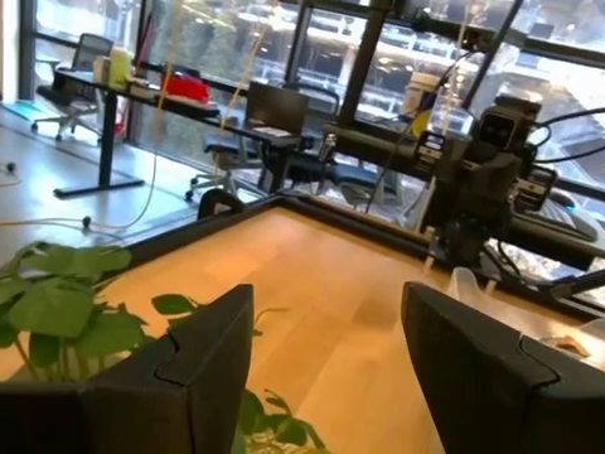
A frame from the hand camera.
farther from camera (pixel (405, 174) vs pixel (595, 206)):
pixel (595, 206)
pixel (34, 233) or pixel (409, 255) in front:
pixel (409, 255)
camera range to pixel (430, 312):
0.09m
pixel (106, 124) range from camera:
2.94m
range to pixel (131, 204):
2.84m
